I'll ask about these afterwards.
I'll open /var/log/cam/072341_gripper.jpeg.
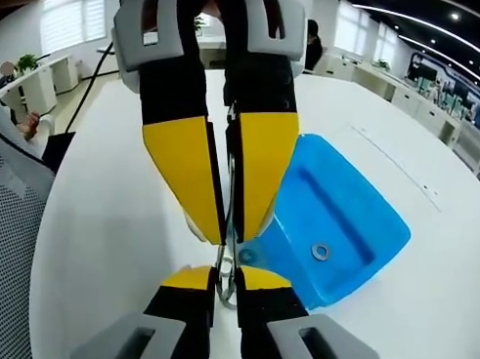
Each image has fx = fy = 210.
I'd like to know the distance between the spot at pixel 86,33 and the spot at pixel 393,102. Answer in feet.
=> 17.5
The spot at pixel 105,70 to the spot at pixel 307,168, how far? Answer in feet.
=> 15.0
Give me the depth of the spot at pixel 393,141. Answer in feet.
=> 1.3
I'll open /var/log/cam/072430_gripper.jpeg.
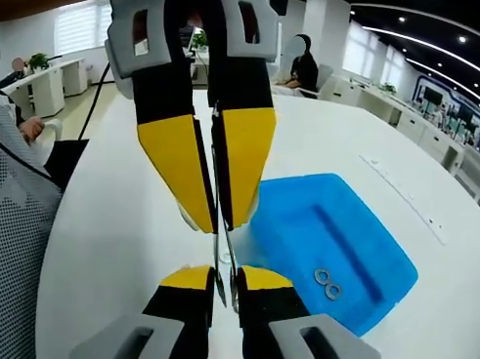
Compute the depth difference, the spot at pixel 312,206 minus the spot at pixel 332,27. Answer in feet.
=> -9.2
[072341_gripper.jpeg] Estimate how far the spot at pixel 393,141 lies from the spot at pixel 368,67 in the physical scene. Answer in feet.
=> 10.0
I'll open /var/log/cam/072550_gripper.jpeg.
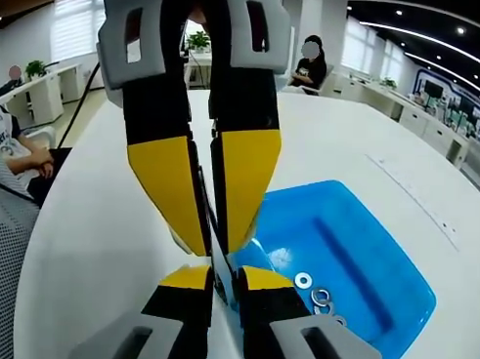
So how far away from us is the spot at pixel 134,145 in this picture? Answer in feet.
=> 0.2
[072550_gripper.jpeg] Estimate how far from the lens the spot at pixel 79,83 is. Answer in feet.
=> 9.0
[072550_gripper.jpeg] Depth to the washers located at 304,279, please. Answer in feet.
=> 0.5
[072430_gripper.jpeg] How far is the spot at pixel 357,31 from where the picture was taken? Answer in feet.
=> 11.4
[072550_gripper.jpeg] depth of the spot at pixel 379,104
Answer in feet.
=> 8.3
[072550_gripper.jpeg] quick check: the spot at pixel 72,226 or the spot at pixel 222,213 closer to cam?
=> spot at pixel 222,213
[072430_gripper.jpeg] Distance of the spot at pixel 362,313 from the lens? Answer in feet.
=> 0.5
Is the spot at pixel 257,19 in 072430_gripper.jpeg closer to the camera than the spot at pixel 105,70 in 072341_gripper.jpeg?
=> yes
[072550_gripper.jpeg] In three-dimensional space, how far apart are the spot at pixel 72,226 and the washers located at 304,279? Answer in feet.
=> 0.8
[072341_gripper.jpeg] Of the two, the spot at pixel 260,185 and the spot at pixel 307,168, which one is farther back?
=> spot at pixel 307,168
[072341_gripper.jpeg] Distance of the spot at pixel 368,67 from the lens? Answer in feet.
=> 7.9
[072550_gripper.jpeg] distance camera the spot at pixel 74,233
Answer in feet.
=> 0.5
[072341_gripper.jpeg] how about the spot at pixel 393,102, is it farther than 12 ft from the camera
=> no
